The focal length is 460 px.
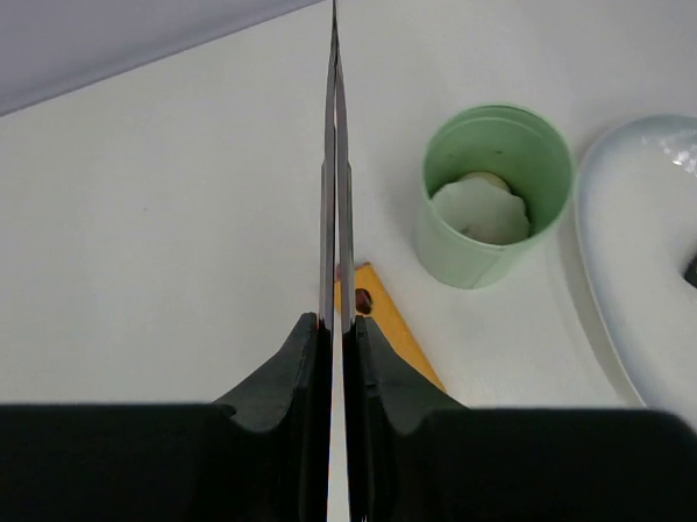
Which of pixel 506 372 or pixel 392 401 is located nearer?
pixel 392 401

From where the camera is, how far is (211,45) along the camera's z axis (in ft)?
1.805

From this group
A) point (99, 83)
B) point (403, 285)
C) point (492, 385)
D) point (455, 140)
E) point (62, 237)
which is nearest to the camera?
point (455, 140)

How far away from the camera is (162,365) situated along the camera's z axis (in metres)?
0.458

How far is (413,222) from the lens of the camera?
18.25 inches

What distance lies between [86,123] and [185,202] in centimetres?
17.3

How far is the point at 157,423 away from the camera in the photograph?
1.32 inches

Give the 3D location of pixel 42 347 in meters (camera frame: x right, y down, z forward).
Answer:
(-0.328, 0.092, 0.479)

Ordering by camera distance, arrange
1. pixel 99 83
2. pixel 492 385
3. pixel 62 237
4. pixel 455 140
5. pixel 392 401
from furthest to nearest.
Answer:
pixel 99 83
pixel 62 237
pixel 492 385
pixel 455 140
pixel 392 401

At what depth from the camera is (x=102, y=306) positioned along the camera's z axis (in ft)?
1.582

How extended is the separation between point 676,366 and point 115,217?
1.906 feet

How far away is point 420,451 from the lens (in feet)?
0.141

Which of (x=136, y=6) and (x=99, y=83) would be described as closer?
(x=136, y=6)

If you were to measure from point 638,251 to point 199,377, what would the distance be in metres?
0.441

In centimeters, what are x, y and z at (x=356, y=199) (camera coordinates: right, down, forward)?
(0.9, -6.4, 47.8)

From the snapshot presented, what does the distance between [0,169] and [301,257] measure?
39.3 centimetres

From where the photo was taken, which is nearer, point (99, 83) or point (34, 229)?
point (34, 229)

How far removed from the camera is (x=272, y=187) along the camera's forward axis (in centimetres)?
49.3

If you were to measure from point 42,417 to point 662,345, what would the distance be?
48.2 centimetres

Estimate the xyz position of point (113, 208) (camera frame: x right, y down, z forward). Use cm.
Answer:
(-26.5, -5.9, 51.0)

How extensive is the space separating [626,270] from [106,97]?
0.605 metres

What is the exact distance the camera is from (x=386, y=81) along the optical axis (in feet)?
1.667

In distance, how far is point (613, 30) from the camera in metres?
0.490
